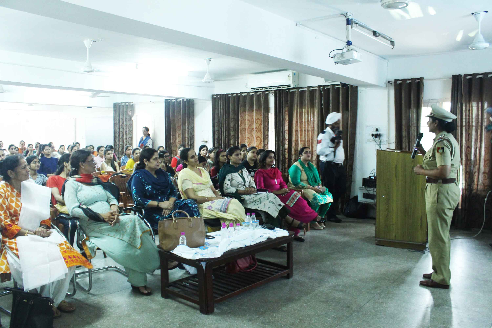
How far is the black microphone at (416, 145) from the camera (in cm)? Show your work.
Edges: (421, 132), (412, 158)
True size across the view: about 26.4 cm
Size in the image = sqrt((421 - 412)^2 + (158 - 132)^2) = 28 px
Focal length: about 400 px
Distance from the camera = focal length * true size / size in the image = 400 * 26.4 / 28 = 377.1 cm
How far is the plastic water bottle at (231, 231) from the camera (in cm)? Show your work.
Edges: (230, 222), (231, 237)
True size across the view: about 12.8 cm
Size in the image = sqrt((231 - 230)^2 + (237 - 222)^2) = 15 px
Distance from the camera = focal length * true size / size in the image = 400 * 12.8 / 15 = 341.3 cm
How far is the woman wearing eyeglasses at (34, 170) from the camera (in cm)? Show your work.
Edges: (30, 155), (44, 186)
True size across the view: about 39.7 cm
Size in the image = sqrt((44 - 30)^2 + (186 - 155)^2) = 34 px
Distance from the camera = focal length * true size / size in the image = 400 * 39.7 / 34 = 467.1 cm
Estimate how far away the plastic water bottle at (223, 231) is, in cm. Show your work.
Edges: (223, 222), (223, 239)
True size across the view: about 14.8 cm
Size in the image = 239 - 222 = 17 px
Distance from the camera = focal length * true size / size in the image = 400 * 14.8 / 17 = 348.2 cm
